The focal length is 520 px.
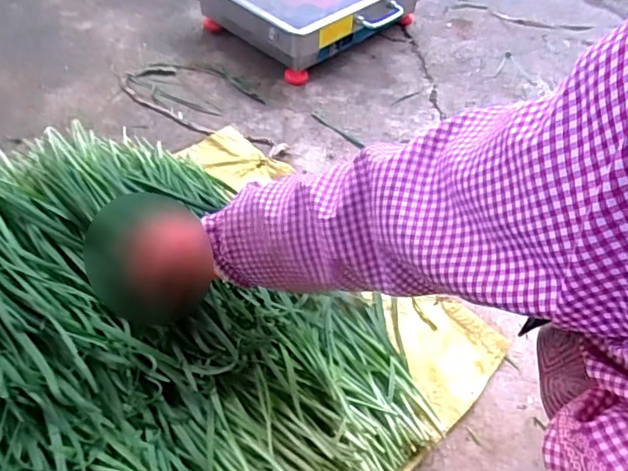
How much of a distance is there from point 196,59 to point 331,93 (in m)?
0.264

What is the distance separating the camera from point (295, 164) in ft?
2.779

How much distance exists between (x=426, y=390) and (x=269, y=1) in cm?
72.0

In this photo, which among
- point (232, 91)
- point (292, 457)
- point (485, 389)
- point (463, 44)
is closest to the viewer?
point (292, 457)

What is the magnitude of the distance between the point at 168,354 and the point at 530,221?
0.392 m

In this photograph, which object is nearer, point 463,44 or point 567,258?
point 567,258

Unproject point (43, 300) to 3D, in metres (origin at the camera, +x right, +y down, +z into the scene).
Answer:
(-0.249, 0.061, 0.490)

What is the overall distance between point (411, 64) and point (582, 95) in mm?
887

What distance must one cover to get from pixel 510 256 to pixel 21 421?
0.437m

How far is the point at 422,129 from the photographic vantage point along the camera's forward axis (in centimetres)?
94.5

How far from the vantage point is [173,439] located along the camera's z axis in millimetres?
466

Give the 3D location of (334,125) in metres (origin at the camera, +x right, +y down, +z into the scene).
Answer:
(0.037, -0.192, 0.919)

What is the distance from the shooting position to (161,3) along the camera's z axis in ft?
3.744

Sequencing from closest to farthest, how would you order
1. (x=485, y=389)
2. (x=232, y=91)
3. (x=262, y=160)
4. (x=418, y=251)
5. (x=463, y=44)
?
(x=418, y=251), (x=485, y=389), (x=262, y=160), (x=232, y=91), (x=463, y=44)

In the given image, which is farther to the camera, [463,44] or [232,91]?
[463,44]

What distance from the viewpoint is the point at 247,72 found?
0.996 m

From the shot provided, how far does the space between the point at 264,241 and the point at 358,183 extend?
3.97 inches

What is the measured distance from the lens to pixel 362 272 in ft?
1.289

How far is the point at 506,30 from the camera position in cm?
118.9

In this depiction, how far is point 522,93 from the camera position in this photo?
1031 mm

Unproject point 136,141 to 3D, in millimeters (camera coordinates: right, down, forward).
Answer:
(-258, -136, 779)

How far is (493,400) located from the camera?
1.996 feet

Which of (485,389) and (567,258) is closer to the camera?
(567,258)
